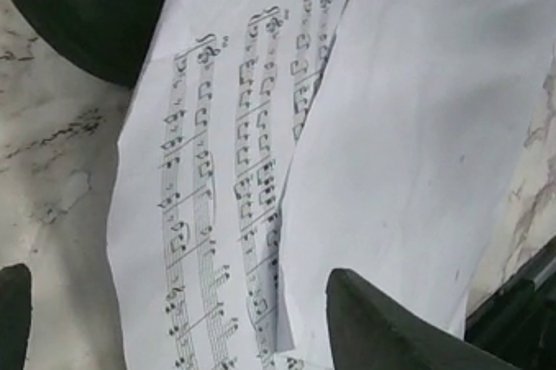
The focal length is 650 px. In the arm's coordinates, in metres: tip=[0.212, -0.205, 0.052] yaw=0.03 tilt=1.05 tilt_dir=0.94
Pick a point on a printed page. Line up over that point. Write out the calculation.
Printed page: at (202, 292)
Where the gripper would land: (66, 256)
Gap right in the picture ~ 0.052 m
Gap up in the picture ~ -0.020 m
Picture right, in the arm's axes = (cos(yaw), sin(yaw)) = (cos(0.03), sin(0.03)) = (1.000, 0.030)
Picture up, in the arm's axes = (-sin(yaw), cos(yaw)) = (-0.030, 1.000)
Move = gap right * picture right + gap up * picture up = 0.052 * (1.000, 0.030) + (-0.020) * (-0.030, 1.000) = (0.053, -0.018) m
Goal = tip + move = (0.212, -0.205) + (0.053, -0.018) = (0.265, -0.223) m
Length of the move = sqrt(0.053**2 + (-0.018)**2) = 0.056 m
Lined up before the move (within 0.02 m)? 0.056 >= 0.02, so no
